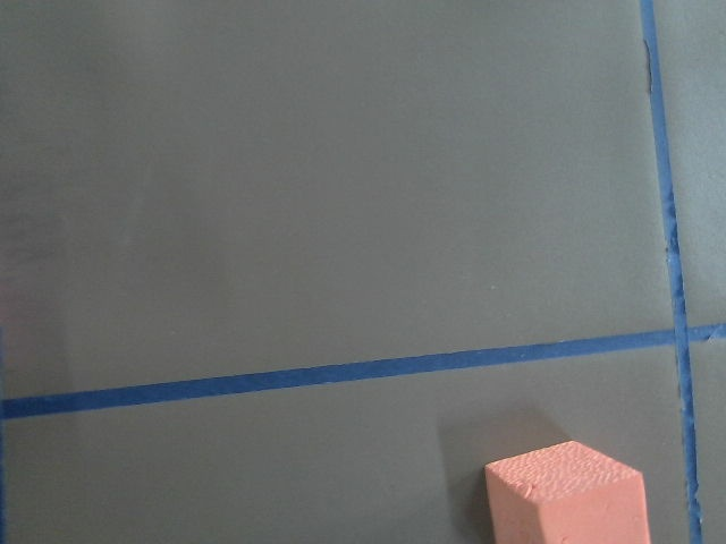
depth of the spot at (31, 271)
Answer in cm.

26.2

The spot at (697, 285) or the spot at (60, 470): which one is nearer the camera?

spot at (60, 470)

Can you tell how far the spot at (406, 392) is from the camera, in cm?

30.2

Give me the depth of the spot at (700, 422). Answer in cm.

34.2

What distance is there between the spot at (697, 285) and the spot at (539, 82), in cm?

16.9

